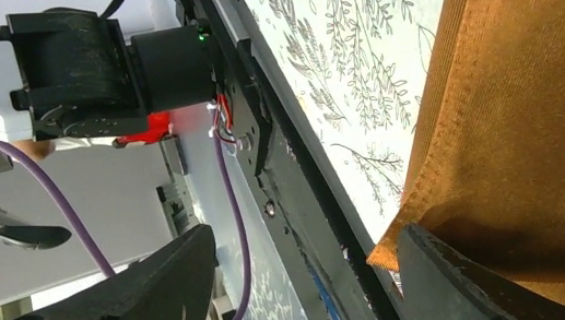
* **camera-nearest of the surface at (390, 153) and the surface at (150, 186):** The surface at (390, 153).
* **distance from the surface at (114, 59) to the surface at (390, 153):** 23.0 centimetres.
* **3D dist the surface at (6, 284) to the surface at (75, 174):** 56.2 centimetres.
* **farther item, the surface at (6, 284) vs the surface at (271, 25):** The surface at (6, 284).
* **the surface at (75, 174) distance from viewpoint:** 225.9 centimetres.
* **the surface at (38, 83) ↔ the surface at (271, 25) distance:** 15.8 centimetres.
